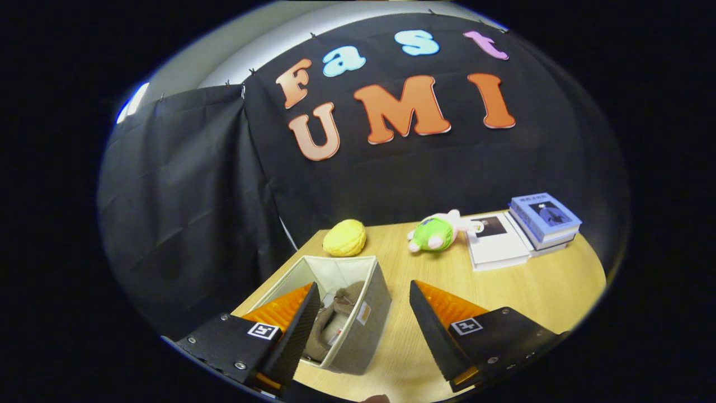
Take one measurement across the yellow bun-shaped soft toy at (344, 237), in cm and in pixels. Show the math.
Physical size ≈ 14.8 cm
Opposite edges: (324, 237), (366, 237)
Apparent size = 366 - 324 = 42 px
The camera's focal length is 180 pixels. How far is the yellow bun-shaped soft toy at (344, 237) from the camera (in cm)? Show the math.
Depth = focal length * physical size / apparent size = 180 * 14.8 / 42 = 63.4 cm
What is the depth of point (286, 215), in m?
1.083
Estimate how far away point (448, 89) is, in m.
0.547
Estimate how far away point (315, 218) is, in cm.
110.5
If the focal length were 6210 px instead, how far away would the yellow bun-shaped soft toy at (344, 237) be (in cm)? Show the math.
Depth = focal length * physical size / apparent size = 6210 * 14.8 / 42 = 2188.3 cm
